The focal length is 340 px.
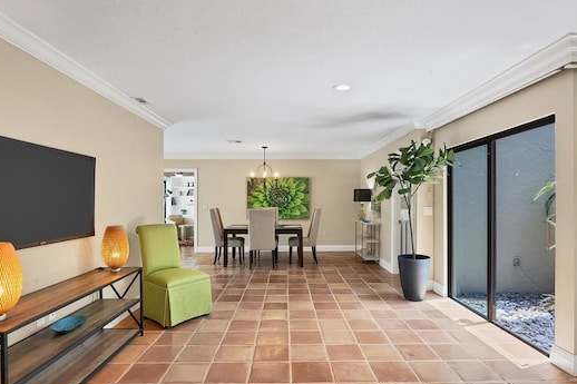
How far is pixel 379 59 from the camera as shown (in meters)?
2.68

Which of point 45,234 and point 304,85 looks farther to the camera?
point 304,85

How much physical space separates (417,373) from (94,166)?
10.4 feet

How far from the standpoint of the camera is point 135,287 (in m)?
3.78

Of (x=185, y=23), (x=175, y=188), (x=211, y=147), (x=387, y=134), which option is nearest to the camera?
(x=185, y=23)

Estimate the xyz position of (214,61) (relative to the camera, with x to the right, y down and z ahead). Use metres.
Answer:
(-0.59, -1.03, 2.73)

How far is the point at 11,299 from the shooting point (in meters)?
1.76

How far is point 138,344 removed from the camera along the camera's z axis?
2956mm

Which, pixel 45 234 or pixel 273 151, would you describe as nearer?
pixel 45 234

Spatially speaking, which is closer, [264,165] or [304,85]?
[304,85]

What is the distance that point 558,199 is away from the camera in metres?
2.56

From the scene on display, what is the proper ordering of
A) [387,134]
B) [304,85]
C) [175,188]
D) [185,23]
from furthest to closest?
[175,188] > [387,134] > [304,85] > [185,23]

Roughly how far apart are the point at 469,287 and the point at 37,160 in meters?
4.56

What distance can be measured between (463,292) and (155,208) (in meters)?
4.09

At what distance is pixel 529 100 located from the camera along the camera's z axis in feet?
9.35

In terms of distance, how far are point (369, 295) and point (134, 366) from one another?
2.93 m

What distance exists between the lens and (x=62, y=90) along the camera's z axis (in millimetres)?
2746

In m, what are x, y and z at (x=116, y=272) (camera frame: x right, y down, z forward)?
(-1.53, 0.71, 3.01)

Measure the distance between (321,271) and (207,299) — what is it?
2.79 m

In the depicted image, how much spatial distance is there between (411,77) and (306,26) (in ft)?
4.33

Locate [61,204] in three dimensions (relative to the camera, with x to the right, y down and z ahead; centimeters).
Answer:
(-175, 10, 263)

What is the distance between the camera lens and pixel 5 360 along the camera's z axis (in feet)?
5.20

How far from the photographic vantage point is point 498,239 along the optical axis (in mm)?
3549
